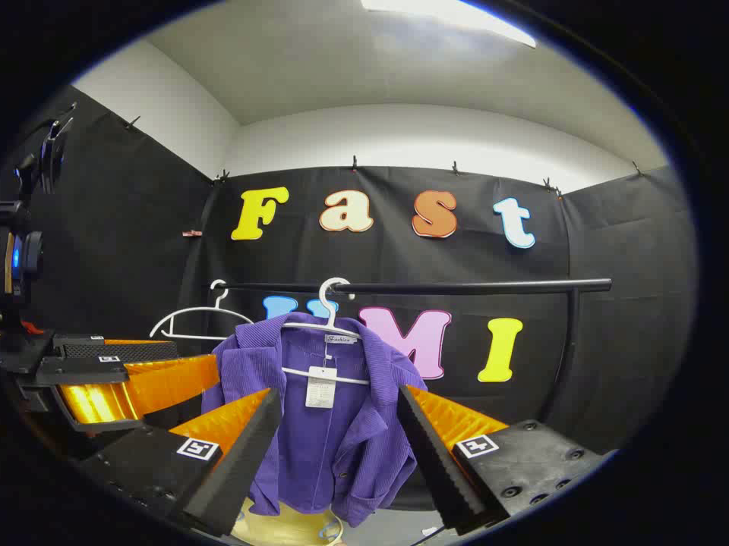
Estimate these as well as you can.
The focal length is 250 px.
Looking at this photo, what's the depth of the surface at (538, 356) (cm)?
=> 74.7
closest to cam between the surface at (378, 117) and the surface at (437, 216)?
=> surface at (437, 216)
Give the depth of the surface at (268, 293) relative to the camera. [cm]
=> 95.0
